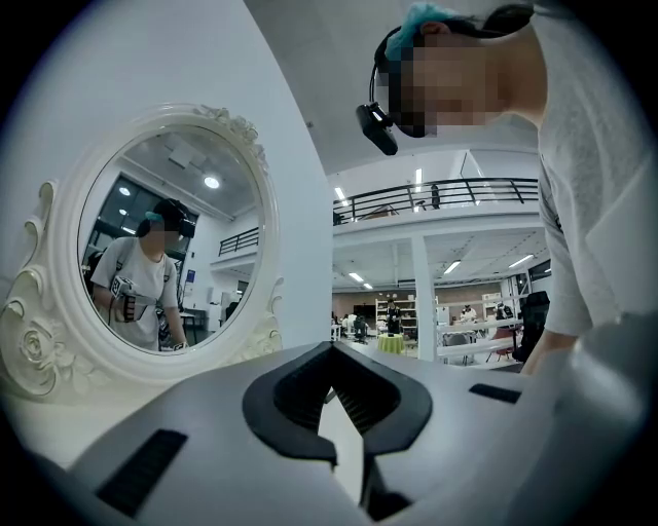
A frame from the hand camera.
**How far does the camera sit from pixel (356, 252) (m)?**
Roughly 3.59 m

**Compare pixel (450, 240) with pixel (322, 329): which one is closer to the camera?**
Pixel (322, 329)

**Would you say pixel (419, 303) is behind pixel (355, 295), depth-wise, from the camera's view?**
No

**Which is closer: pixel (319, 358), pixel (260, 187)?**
Pixel (319, 358)

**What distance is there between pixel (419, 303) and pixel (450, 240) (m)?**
Roughly 1.63 m

